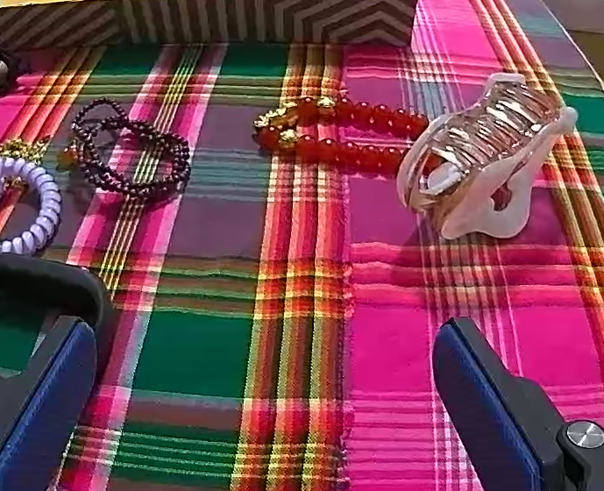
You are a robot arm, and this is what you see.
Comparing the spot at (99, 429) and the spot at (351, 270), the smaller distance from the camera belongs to the spot at (99, 429).
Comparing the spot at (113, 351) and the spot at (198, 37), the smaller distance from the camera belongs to the spot at (113, 351).
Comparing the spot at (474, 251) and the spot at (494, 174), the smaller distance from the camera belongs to the spot at (494, 174).
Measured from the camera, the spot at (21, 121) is 25.6 centimetres away.
